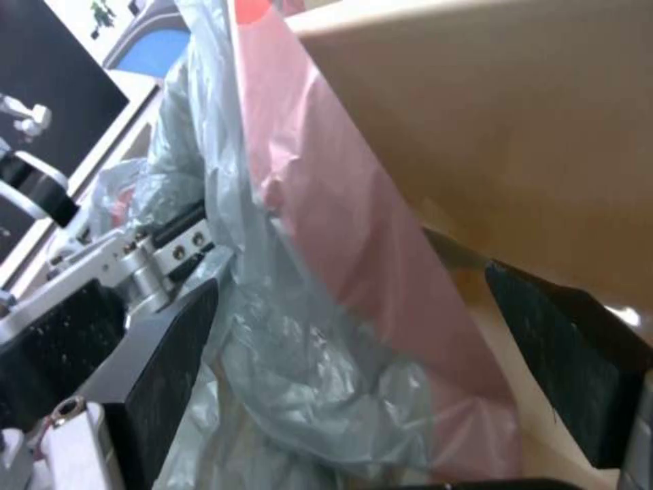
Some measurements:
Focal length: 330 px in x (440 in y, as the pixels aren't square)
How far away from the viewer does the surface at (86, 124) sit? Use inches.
228.7
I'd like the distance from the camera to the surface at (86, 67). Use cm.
572.7
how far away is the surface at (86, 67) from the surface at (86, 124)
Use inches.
29.1
